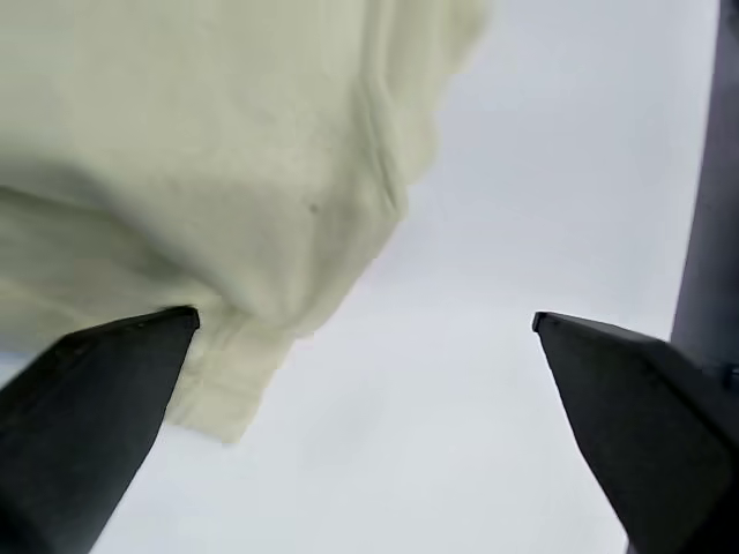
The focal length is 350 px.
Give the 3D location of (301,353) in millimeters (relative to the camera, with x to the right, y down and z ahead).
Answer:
(-24, 21, 127)

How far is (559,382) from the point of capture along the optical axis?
9.0 cm

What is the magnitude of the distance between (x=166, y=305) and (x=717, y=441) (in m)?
0.13

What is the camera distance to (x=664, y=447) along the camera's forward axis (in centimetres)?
5.6

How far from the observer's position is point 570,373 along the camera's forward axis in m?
0.09

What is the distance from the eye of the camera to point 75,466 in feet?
0.19

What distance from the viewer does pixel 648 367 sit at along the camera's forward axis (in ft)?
0.19

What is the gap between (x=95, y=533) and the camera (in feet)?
0.21

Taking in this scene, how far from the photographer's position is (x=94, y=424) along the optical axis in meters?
0.06

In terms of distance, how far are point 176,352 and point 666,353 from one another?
0.10 metres

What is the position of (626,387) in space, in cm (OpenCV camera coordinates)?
(4.7, 1.7, 6.4)

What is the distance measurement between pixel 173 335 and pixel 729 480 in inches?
4.23

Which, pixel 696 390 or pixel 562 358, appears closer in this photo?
pixel 696 390

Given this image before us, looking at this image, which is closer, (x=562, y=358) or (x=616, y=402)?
(x=616, y=402)

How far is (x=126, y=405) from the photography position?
0.234 ft

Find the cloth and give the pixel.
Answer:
(209,151)

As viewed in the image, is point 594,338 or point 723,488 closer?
point 723,488
